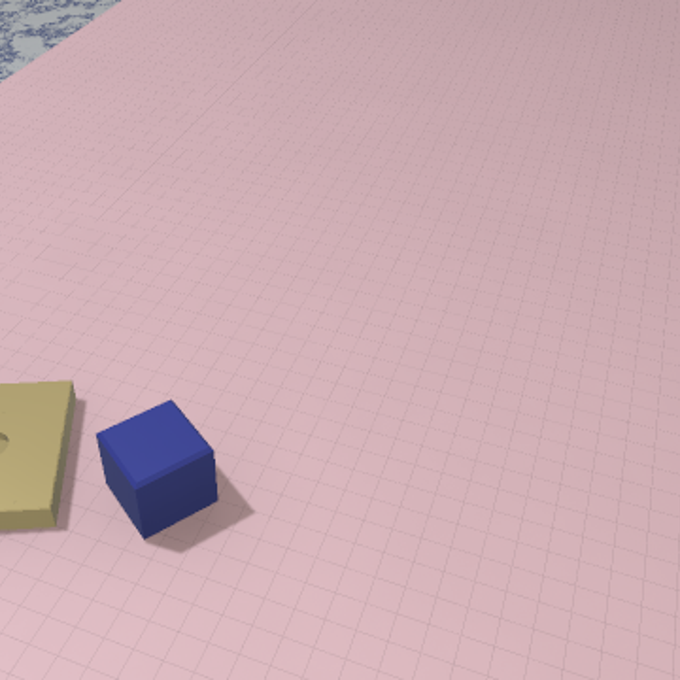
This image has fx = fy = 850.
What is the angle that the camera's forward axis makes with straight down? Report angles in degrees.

approximately 49 degrees

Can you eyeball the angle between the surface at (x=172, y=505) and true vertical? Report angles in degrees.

approximately 0 degrees

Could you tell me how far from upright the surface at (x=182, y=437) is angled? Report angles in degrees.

approximately 89 degrees

